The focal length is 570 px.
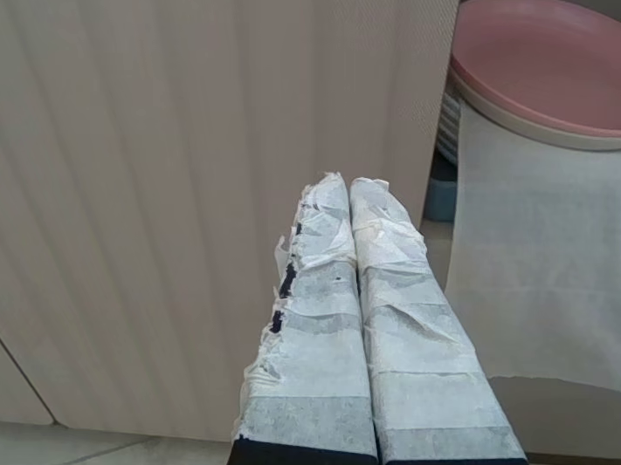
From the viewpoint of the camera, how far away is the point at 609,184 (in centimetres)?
42.6

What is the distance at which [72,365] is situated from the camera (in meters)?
0.62

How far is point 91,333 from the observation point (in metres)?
0.56

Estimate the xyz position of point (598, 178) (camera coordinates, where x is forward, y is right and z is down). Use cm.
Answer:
(42.7, 21.5, -4.1)

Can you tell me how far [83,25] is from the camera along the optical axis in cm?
32.5

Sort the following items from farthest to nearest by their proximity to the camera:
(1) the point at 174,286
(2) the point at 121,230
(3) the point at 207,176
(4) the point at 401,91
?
(1) the point at 174,286, (2) the point at 121,230, (3) the point at 207,176, (4) the point at 401,91

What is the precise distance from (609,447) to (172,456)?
560 mm

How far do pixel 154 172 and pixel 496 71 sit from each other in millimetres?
302

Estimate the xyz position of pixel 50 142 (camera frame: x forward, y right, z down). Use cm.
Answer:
(39.1, -18.1, -6.3)

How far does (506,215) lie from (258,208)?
0.622 feet

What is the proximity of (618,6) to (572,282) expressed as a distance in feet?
1.18

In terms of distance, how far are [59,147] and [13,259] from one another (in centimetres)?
15.3

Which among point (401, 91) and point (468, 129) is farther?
point (468, 129)

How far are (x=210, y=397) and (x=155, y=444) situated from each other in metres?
0.20

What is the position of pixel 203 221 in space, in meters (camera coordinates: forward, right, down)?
(0.433, -0.082, -0.009)

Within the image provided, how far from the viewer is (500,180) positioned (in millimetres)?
432

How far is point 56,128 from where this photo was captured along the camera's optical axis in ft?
1.25

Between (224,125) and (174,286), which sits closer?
(224,125)

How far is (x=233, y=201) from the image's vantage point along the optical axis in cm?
41.5

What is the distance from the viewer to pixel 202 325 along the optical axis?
53.6 centimetres

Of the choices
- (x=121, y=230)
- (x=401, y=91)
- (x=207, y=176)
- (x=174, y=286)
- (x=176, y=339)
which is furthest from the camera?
(x=176, y=339)

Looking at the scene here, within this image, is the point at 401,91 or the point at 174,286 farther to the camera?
the point at 174,286

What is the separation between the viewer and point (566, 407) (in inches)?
25.04
